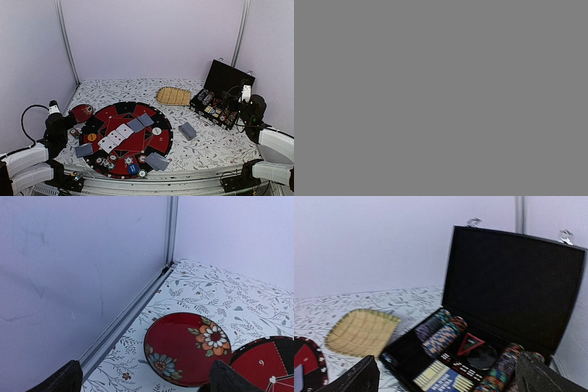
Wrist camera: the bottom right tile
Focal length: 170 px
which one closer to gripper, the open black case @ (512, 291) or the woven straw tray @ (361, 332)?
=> Of the woven straw tray @ (361, 332) and the open black case @ (512, 291), the fingertips are closer to the open black case.
